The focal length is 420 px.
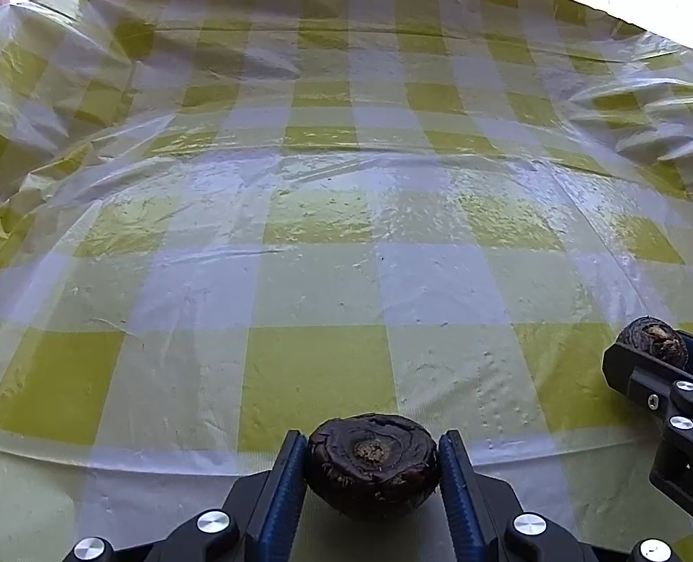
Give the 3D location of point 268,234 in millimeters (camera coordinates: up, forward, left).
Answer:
(25, 220, 41)

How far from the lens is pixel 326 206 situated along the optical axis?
0.793ft

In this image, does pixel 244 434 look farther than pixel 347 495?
Yes

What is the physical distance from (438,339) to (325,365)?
0.157 feet

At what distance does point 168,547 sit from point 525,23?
624 millimetres

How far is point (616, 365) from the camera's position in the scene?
0.462ft

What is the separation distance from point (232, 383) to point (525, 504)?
11.4cm

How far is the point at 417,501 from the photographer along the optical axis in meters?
0.100

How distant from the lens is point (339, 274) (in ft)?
0.651

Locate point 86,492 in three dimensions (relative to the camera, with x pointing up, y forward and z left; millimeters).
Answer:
(-69, 113, 93)

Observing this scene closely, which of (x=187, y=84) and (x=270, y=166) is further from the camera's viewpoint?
(x=187, y=84)

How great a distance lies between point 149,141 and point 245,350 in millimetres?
252

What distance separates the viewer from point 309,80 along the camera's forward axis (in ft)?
1.357

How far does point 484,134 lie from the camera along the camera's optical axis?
1.143 ft

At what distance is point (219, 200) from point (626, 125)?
0.429 metres

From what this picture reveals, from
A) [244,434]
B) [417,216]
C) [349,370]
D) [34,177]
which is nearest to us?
[244,434]

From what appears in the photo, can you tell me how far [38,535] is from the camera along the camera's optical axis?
96 millimetres

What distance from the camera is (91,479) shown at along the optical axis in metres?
0.117

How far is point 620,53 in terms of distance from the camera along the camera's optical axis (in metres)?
0.442

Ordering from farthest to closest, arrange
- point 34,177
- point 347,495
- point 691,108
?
1. point 691,108
2. point 34,177
3. point 347,495

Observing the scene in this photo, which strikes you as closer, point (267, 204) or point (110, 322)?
point (110, 322)

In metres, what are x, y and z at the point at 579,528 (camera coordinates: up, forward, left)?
(-0.082, 0.109, -0.079)

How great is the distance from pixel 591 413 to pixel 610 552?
97 millimetres
